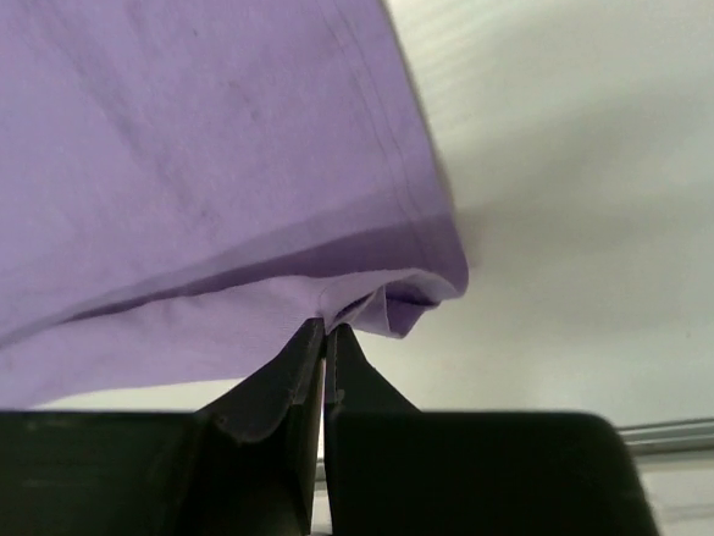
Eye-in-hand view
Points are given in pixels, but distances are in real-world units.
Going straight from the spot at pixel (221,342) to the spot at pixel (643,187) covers 0.21 m.
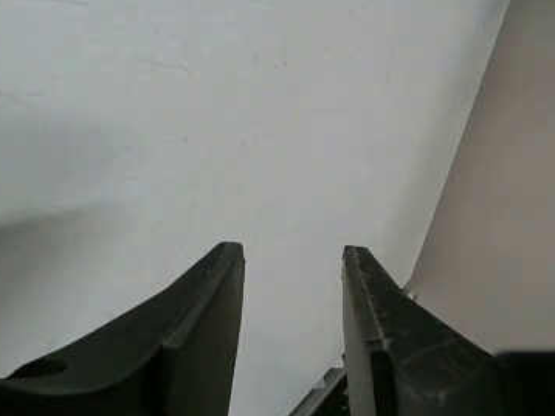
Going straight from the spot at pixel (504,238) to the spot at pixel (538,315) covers 0.11 m.
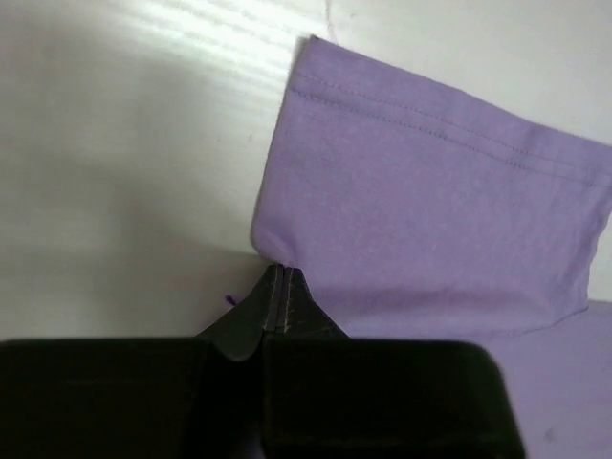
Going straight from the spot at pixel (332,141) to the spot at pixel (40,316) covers 0.12 m.
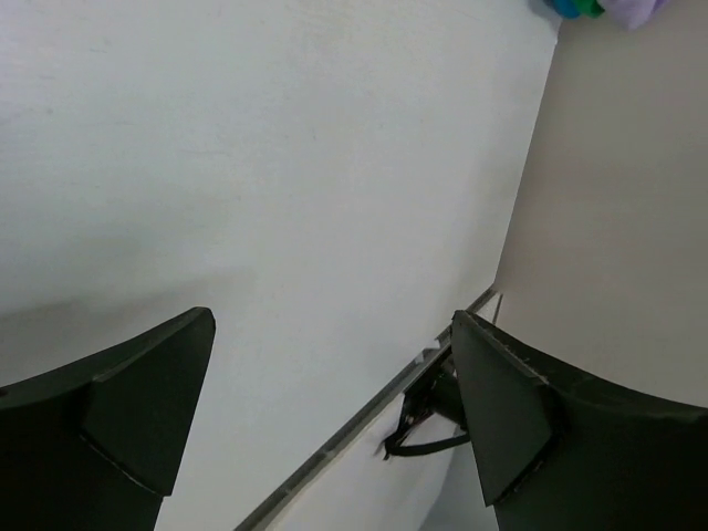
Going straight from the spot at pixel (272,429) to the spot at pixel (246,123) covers 0.23 m.
